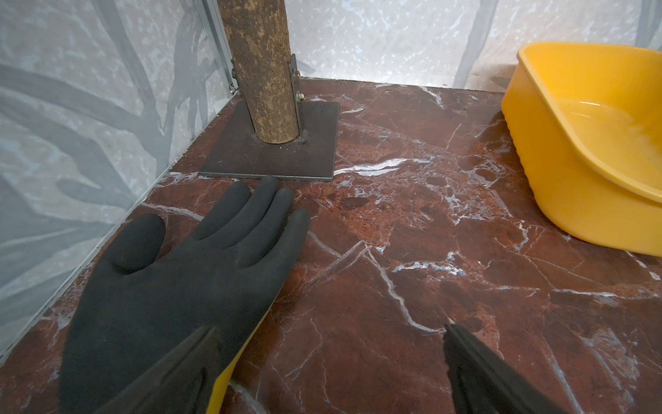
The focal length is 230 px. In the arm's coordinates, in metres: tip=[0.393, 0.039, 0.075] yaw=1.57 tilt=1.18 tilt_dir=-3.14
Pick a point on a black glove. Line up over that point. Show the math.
Black glove: pixel (214, 283)
Going straight down, the gripper lands at: (332, 366)
Offset right in the image ≈ -0.068 m
Offset up in the image ≈ 0.034 m
Image right, in the arm's axes = (cos(yaw), sin(yaw)) = (cos(1.57), sin(1.57)) = (0.001, 1.000)
Image up, in the arm's axes = (-sin(yaw), cos(yaw)) = (-1.000, 0.001)
Move = offset right * image right + offset up * image up = -0.068 * (0.001, 1.000) + 0.034 * (-1.000, 0.001) = (-0.034, -0.068) m
Target = tip + move = (0.393, 0.039) + (-0.034, -0.068) = (0.359, -0.029) m
Length of the move = sqrt((-0.034)^2 + (-0.068)^2) = 0.076 m
Lined up already (within 0.02 m)? 0.076 >= 0.02, so no
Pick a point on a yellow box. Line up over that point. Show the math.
Yellow box: pixel (582, 102)
Going straight down, the gripper lands at: (332, 366)
Offset right in the image ≈ 0.325 m
Offset up in the image ≈ 0.262 m
Image right, in the arm's axes = (cos(yaw), sin(yaw)) = (cos(1.57), sin(1.57)) = (0.001, 1.000)
Image up, in the arm's axes = (-sin(yaw), cos(yaw)) = (-1.000, 0.001)
Move = offset right * image right + offset up * image up = 0.325 * (0.001, 1.000) + 0.262 * (-1.000, 0.001) = (-0.262, 0.325) m
Target = tip + move = (0.393, 0.039) + (-0.262, 0.325) = (0.131, 0.364) m
Length of the move = sqrt((-0.262)^2 + 0.325^2) = 0.417 m
Lined up already (within 0.02 m)? 0.417 >= 0.02, so no
